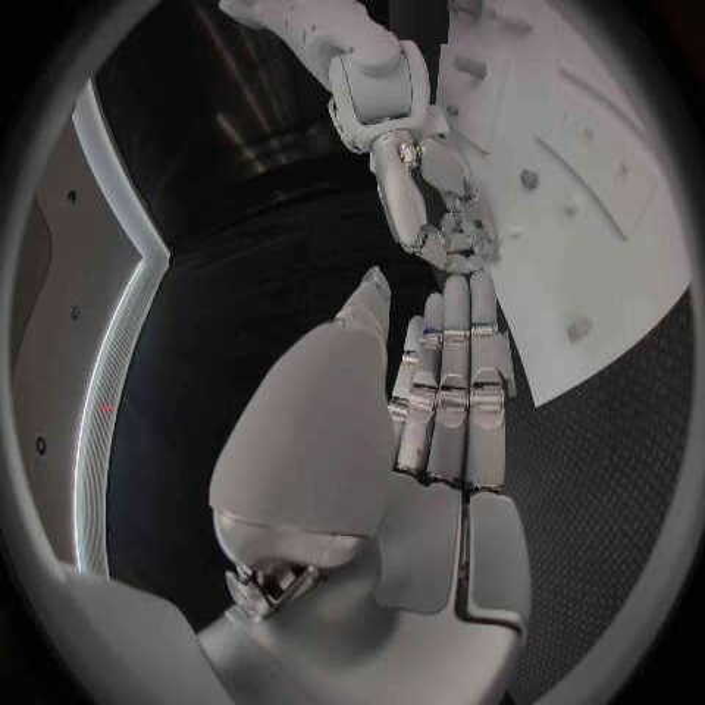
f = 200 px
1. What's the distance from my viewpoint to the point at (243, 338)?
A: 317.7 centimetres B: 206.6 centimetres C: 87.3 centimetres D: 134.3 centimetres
C
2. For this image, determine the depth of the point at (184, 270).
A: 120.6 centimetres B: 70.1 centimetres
A
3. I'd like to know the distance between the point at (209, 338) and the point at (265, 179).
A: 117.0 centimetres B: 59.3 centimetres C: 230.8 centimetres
A
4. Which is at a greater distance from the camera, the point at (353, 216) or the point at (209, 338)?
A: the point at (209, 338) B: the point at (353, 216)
B
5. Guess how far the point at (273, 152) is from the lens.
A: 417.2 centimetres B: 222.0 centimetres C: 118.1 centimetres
C
